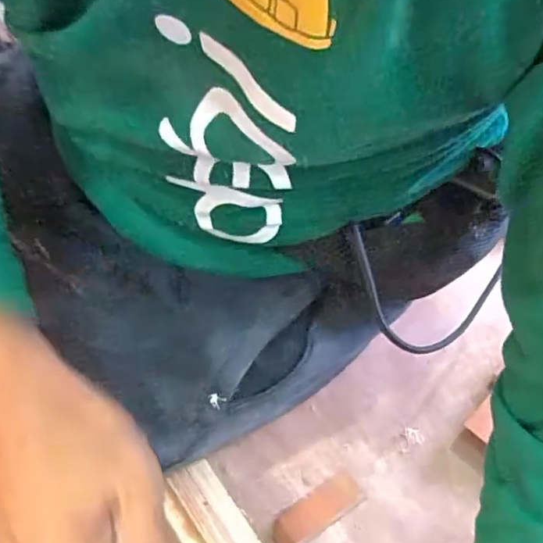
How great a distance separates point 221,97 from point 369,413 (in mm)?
357

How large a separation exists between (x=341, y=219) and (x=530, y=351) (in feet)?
0.48

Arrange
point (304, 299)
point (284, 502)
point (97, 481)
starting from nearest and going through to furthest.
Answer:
point (97, 481)
point (304, 299)
point (284, 502)

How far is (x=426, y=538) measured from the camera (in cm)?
44.6

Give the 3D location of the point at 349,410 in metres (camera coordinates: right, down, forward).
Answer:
(0.076, 0.135, 0.513)

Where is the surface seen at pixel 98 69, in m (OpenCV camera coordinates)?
(-0.071, -0.083, 0.280)

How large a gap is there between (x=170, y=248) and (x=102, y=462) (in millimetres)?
157

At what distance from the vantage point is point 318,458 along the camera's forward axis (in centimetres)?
48.8

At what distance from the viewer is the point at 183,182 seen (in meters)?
0.33

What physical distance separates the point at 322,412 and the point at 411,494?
113 mm

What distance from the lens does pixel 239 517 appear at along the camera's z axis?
42.6cm

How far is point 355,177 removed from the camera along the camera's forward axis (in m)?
0.30

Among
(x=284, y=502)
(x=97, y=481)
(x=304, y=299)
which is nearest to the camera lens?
(x=97, y=481)

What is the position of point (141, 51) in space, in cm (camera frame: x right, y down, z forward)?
(-4.8, -8.2, 25.2)

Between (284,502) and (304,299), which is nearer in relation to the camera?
(304,299)

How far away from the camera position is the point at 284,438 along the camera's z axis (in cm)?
50.3

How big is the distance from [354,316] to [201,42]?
24.6 centimetres

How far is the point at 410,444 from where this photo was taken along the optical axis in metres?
0.48

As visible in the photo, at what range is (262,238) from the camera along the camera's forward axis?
1.146ft

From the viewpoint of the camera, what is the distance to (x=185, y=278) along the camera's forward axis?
1.280 ft

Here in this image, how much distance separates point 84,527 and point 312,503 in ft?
0.88
